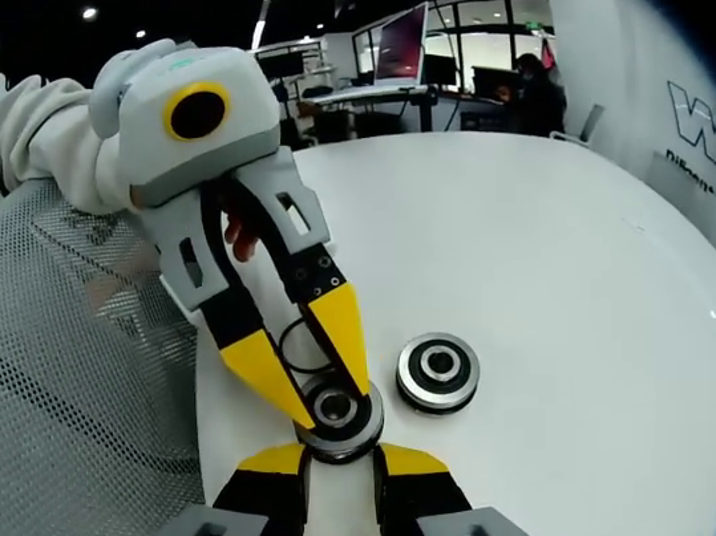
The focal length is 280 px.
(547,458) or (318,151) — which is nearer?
(547,458)

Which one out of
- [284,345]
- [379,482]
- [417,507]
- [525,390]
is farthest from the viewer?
[284,345]

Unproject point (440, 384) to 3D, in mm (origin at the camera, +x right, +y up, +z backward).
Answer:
(39, -53, -118)

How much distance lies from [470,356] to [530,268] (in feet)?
0.41

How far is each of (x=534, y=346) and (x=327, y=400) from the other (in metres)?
0.13

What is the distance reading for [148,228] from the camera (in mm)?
103

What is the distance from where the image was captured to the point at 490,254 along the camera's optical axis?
0.726ft

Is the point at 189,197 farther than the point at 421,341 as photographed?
No

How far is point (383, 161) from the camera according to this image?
417mm

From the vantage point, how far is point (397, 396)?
0.13 metres

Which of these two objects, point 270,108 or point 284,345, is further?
point 284,345

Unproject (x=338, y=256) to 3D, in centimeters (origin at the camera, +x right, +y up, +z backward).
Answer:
(-1.6, 0.9, -23.0)

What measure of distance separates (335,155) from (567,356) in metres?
0.44

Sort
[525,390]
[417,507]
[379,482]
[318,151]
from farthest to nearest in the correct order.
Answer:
1. [318,151]
2. [525,390]
3. [379,482]
4. [417,507]

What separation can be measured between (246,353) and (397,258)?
5.86 inches

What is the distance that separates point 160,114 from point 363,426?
14.8cm

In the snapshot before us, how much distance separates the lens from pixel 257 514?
0.05 m

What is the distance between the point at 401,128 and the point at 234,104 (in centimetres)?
201.1

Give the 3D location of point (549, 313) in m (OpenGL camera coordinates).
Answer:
(0.138, -0.028, -0.167)

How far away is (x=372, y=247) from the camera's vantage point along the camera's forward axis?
0.24 m

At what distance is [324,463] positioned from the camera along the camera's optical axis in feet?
0.35

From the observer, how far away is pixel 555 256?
0.22m

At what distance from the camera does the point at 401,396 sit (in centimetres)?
12.7
